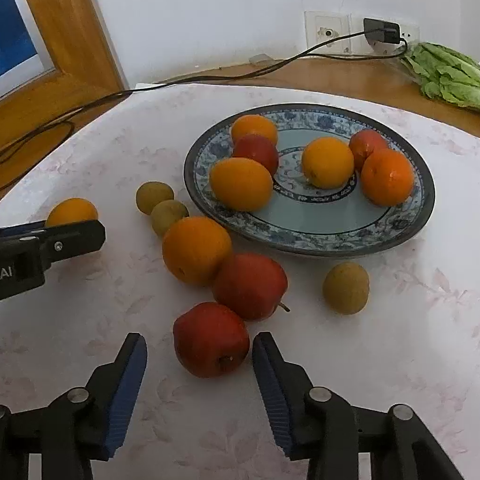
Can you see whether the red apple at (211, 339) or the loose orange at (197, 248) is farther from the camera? The loose orange.
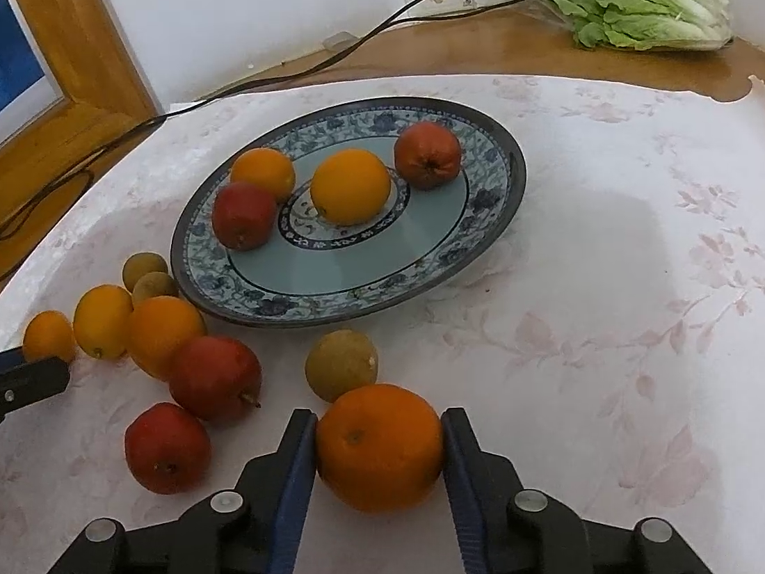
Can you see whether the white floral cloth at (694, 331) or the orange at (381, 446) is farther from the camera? The white floral cloth.
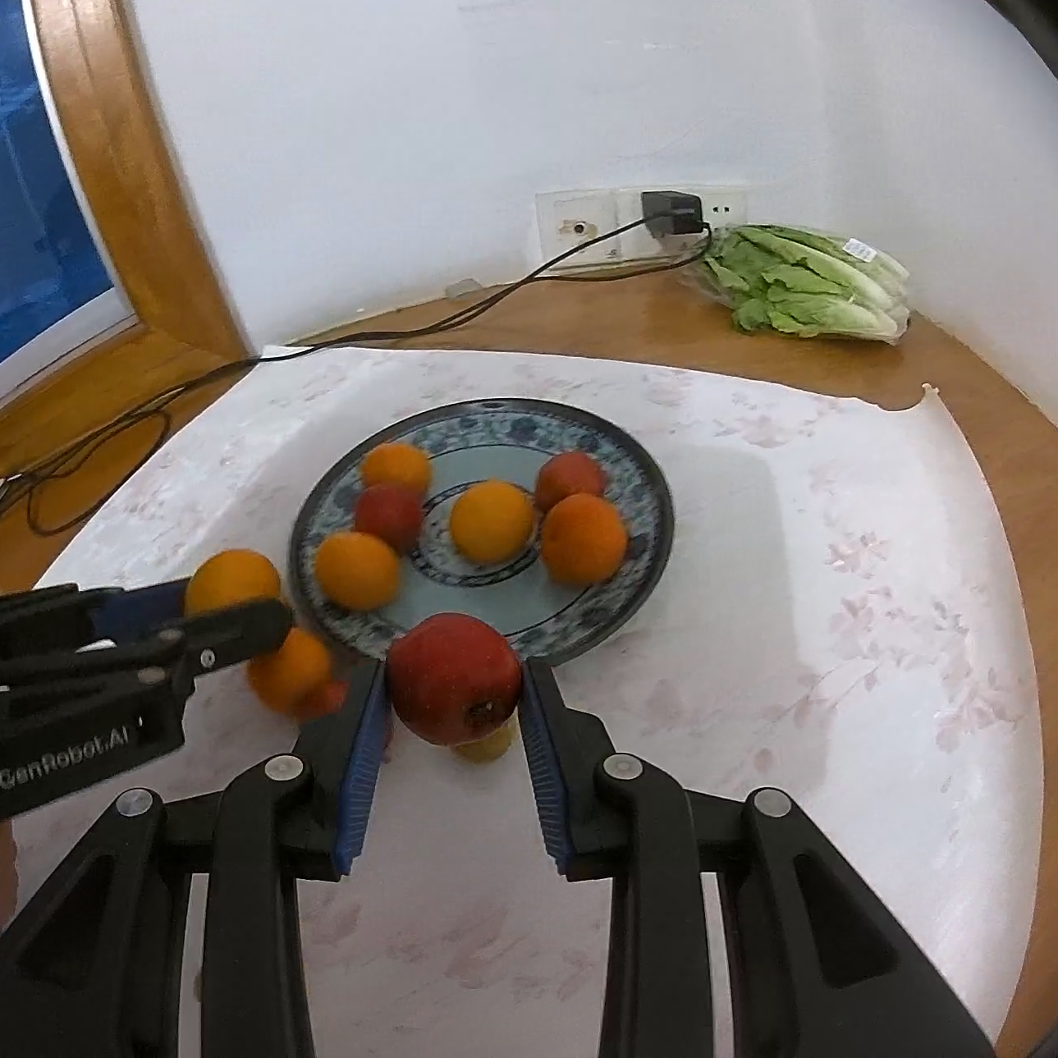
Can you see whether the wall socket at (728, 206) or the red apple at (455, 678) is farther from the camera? The wall socket.
